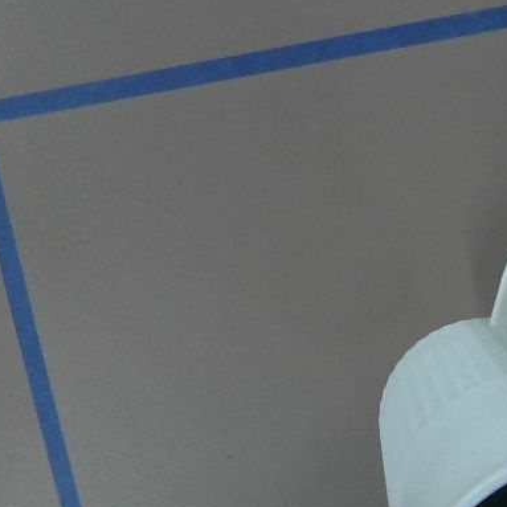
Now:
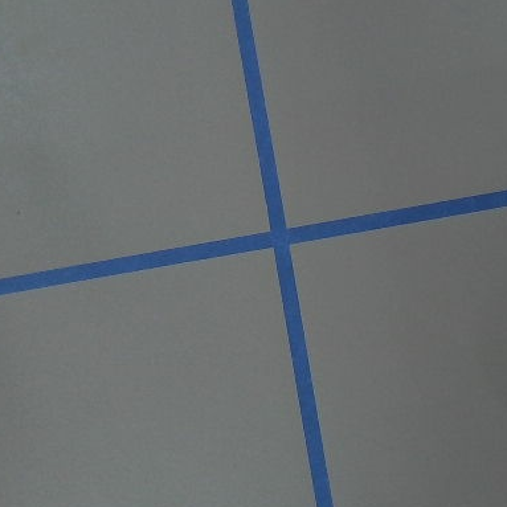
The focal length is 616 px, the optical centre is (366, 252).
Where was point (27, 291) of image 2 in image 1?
out of view
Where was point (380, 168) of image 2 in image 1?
[102, 18]
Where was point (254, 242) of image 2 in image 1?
out of view
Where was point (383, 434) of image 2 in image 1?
[123, 366]
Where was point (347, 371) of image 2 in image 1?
[74, 289]
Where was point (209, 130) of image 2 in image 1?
out of view
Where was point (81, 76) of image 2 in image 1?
out of view
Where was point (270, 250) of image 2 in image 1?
out of view
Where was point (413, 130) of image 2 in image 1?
out of view
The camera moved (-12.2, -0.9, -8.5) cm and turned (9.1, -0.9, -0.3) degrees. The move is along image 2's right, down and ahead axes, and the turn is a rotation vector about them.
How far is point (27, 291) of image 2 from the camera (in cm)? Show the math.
Match in image 1: out of view, so can't triangulate
Estimated depth ≈ 37.6 cm
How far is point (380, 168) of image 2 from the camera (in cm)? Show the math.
Match in image 1: (102, 18)
Lens distortion: small
Corrected for the turn = (102, 18) rotated by (-9.1, 0.9, 0.3) degrees = (126, 124)
Parallax in x = 126 − 380 = -254 px
Pixels from centre = 126 − 366 = -240 px
Depth = (focal length × move right − pixels from centre × move ahead) ÷ parallax = (616 × (-12.2) − (-240) × (-8.5)) ÷ (-254) = (-7515.2 − 2040) ÷ (-254) = -9555.2 ÷ (-254) = 37.6 cm
